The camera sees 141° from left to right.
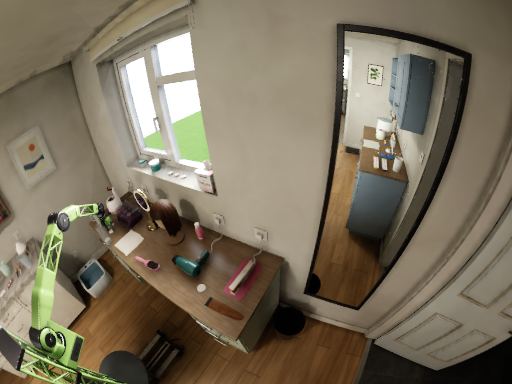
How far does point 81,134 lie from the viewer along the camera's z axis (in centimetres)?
166.6

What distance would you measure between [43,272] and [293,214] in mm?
1362

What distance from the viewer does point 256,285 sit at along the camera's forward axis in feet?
3.527

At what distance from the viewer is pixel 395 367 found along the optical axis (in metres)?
1.001

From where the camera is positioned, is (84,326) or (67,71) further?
(84,326)

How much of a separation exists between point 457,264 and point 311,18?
1138mm

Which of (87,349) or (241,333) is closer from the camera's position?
(241,333)

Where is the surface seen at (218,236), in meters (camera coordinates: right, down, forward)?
(-0.257, 0.305, 1.389)

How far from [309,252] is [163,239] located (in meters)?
1.009

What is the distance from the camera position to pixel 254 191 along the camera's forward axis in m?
1.017

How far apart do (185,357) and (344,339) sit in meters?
1.342

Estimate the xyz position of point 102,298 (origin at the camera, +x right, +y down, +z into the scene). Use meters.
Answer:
(-1.721, 1.194, 1.674)

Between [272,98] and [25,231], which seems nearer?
[272,98]

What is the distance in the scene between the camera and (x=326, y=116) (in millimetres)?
644

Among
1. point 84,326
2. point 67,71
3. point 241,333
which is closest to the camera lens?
point 241,333

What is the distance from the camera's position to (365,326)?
1.287 metres

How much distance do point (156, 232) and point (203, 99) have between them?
107.2 cm

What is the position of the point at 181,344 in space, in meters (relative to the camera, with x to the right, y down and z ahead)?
(-0.644, 1.319, 1.385)

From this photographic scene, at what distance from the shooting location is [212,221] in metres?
1.378

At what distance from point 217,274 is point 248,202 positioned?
1.551 ft

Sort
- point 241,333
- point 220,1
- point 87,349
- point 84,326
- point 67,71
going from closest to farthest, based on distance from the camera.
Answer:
point 220,1, point 241,333, point 87,349, point 67,71, point 84,326

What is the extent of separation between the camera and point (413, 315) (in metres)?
0.856

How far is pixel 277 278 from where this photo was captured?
1.298 metres
